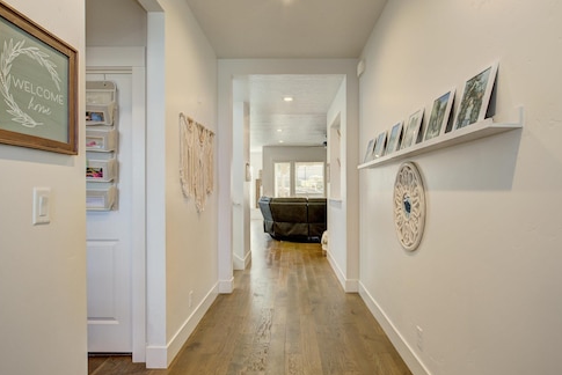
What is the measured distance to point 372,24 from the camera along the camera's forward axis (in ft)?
10.1

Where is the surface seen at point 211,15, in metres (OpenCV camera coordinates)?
(-0.59, -1.46, 2.99)

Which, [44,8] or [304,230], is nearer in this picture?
[44,8]

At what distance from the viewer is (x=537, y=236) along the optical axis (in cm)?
104

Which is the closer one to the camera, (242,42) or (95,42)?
(95,42)

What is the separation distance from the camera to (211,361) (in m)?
2.31

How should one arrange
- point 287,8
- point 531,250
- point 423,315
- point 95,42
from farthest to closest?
1. point 287,8
2. point 95,42
3. point 423,315
4. point 531,250

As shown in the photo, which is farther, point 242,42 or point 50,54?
point 242,42

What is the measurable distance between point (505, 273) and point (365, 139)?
2404 millimetres

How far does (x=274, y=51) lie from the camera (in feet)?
12.2

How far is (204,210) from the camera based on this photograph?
10.7ft

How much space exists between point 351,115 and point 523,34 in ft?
8.99

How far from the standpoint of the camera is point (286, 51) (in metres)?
3.70

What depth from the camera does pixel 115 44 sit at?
2372 millimetres

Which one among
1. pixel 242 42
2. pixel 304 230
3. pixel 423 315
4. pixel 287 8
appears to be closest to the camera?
pixel 423 315

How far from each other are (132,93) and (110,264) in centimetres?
118

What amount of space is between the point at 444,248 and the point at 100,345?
2334 mm

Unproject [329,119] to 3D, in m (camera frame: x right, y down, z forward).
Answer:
(0.84, -1.16, 5.95)

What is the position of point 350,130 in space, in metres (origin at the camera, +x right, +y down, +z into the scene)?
(0.77, -0.63, 3.82)

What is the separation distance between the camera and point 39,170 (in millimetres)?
1119

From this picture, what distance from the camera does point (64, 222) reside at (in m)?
1.23

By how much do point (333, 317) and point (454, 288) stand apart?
5.54ft

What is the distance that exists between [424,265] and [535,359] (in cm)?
88
